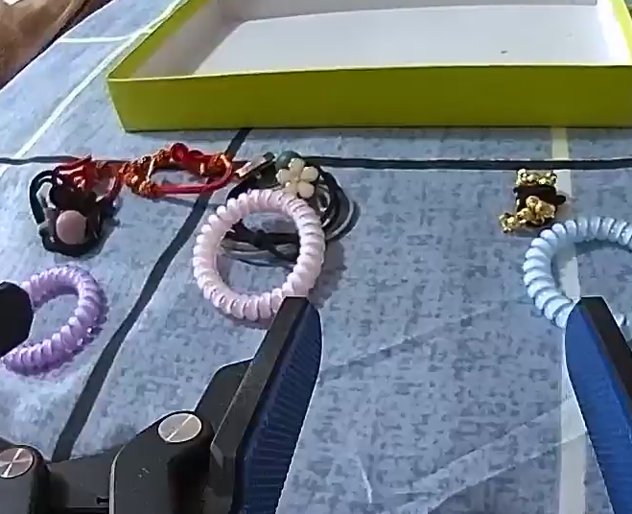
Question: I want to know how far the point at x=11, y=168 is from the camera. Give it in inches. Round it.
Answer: approximately 13in

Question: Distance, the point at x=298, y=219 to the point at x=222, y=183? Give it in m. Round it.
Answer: approximately 0.05m

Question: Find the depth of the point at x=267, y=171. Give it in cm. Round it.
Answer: approximately 25cm

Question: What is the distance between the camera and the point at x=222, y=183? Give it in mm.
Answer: approximately 250mm

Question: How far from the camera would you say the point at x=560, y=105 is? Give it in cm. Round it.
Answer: approximately 24cm

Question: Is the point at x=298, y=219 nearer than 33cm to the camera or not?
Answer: yes

